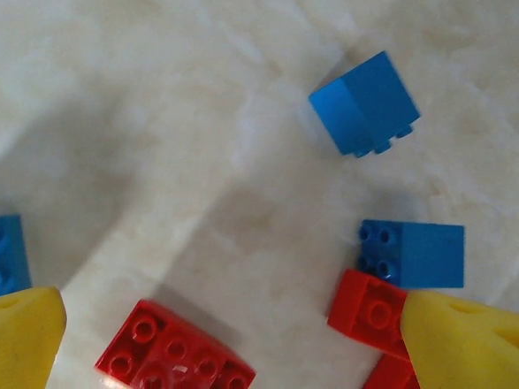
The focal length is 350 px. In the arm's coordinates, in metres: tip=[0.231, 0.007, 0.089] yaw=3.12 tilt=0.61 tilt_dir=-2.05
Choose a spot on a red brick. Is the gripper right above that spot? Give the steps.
Red brick: at (173, 354)
Going straight down, the gripper lands at: (184, 262)
Error right in the image ≈ -0.007 m
Error up in the image ≈ -0.035 m
Image right, in the arm's axes = (cos(yaw), sin(yaw)) = (cos(3.12), sin(3.12)) = (-1.000, 0.022)
Image up, in the arm's axes = (-sin(yaw), cos(yaw)) = (-0.022, -1.000)
Move = error right × image right + error up × image up = -0.007 × (-1.000, 0.022) + (-0.035) × (-0.022, -1.000) = (0.008, 0.035) m
New position = tip + move = (0.231, 0.007) + (0.008, 0.035) = (0.239, 0.042) m
Length of the move = √(0.008² + 0.035²) = 0.036 m
Lined up (within 0.02 m)? 0.036 ≥ 0.02, so no
